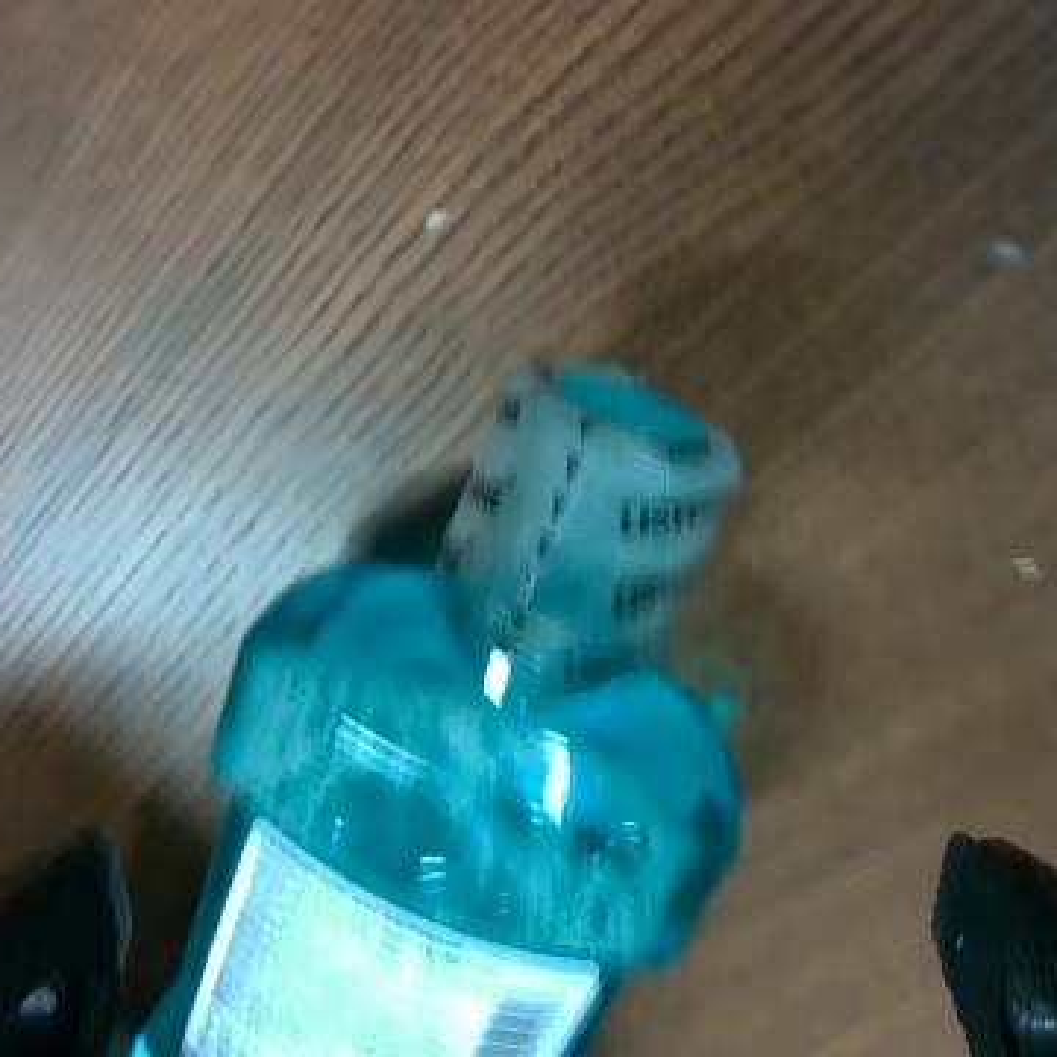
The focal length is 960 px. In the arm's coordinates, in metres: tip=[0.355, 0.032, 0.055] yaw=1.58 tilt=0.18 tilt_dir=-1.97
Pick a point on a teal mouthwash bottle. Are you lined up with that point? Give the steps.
Teal mouthwash bottle: pixel (474, 797)
Spot straight below the gripper: (593, 717)
Error right in the image ≈ -0.015 m
Error up in the image ≈ -0.012 m
Image right, in the arm's axes = (cos(yaw), sin(yaw)) = (cos(1.58), sin(1.58)) = (-0.009, 1.000)
Image up, in the arm's axes = (-sin(yaw), cos(yaw)) = (-1.000, -0.009)
Move = error right · image right + error up · image up = -0.015 · (-0.009, 1.000) + (-0.012) · (-1.000, -0.009) = (0.012, -0.015) m
New position = tip + move = (0.355, 0.032) + (0.012, -0.015) = (0.367, 0.017) m
Distance to move = √(0.012² + (-0.015)²) = 0.019 m
Lined up (within 0.02 m)? 0.019 < 0.02, so yes
